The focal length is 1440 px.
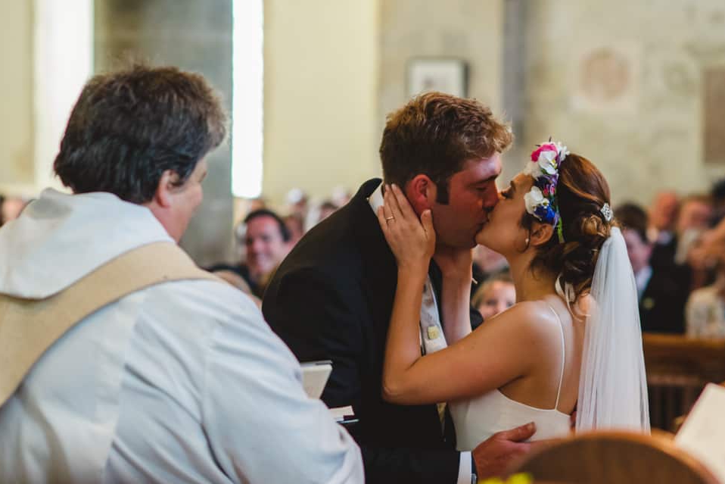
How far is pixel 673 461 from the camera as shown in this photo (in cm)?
168

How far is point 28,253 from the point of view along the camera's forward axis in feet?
6.97

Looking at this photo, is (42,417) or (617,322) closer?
(42,417)

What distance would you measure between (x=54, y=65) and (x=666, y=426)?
1108 cm

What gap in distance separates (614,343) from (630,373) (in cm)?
7

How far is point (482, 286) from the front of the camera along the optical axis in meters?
5.78

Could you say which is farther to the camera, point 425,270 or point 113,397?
point 425,270

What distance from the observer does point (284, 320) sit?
2880 millimetres

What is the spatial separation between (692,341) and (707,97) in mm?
8371

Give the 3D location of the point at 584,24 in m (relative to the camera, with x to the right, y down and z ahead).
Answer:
(2.11, -2.06, 13.76)

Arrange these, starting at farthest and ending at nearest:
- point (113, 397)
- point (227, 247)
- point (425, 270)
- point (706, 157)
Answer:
1. point (706, 157)
2. point (227, 247)
3. point (425, 270)
4. point (113, 397)

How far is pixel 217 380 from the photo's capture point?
204cm

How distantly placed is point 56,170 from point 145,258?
24 centimetres

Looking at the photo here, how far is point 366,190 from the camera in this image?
307 centimetres

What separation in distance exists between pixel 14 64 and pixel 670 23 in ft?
22.4

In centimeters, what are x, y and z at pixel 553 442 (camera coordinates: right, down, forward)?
(24, 25, 179)

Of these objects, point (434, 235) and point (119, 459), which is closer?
point (119, 459)

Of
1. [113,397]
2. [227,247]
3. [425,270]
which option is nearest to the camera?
[113,397]

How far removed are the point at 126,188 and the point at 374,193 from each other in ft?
3.15

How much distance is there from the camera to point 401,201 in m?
2.93

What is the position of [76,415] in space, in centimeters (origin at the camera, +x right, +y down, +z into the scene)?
(-40, 24, 204)

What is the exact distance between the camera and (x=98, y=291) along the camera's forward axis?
2.06 meters

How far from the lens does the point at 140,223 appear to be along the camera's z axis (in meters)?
2.13
